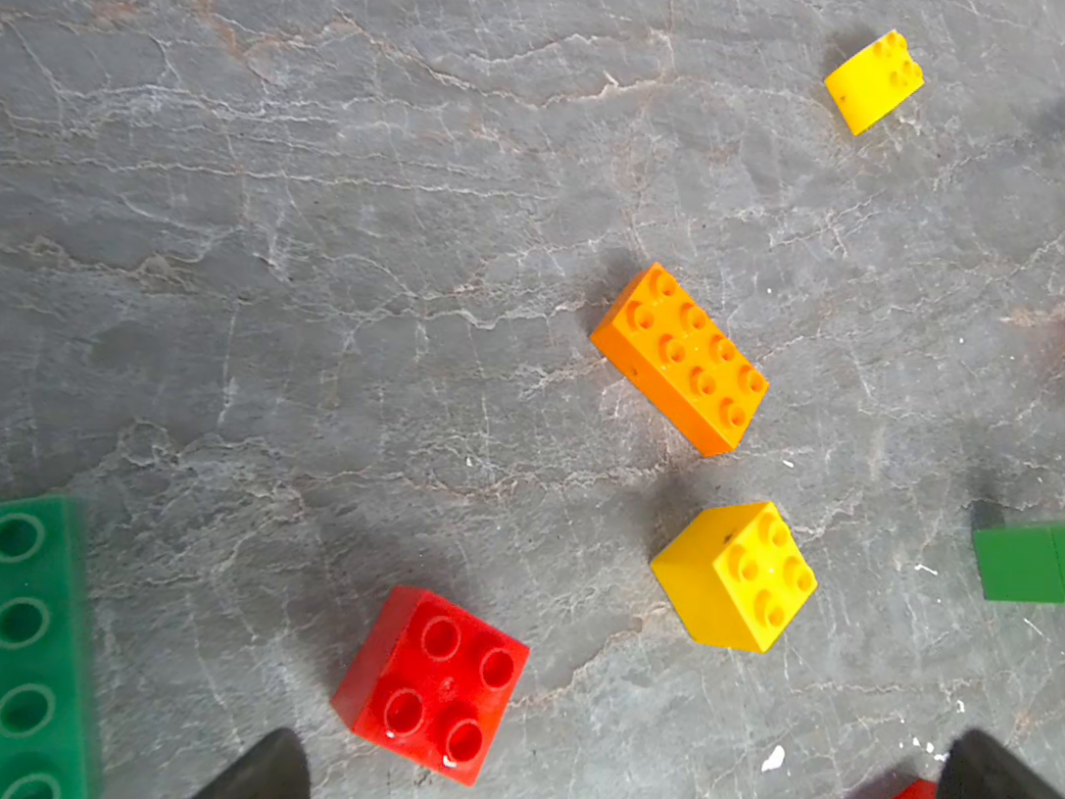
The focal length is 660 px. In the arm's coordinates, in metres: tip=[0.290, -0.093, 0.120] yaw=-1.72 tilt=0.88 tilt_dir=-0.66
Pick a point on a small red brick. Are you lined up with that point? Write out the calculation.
Small red brick: pixel (430, 679)
Spot straight below the gripper: (472, 685)
Error right in the picture ≈ -0.010 m
Error up in the picture ≈ 0.001 m
Picture right, in the arm's axes = (cos(yaw), sin(yaw)) = (cos(-1.72), sin(-1.72)) = (-0.149, -0.989)
Picture up, in the arm's axes = (-sin(yaw), cos(yaw)) = (0.989, -0.149)
Move = error right × picture right + error up × picture up = -0.010 × (-0.149, -0.989) + 0.001 × (0.989, -0.149) = (0.002, 0.010) m
Target = tip + move = (0.290, -0.093) + (0.002, 0.010) = (0.292, -0.083) m
Distance to move = √(0.002² + 0.010²) = 0.010 m
Lined up (within 0.02 m)? 0.010 < 0.02, so yes
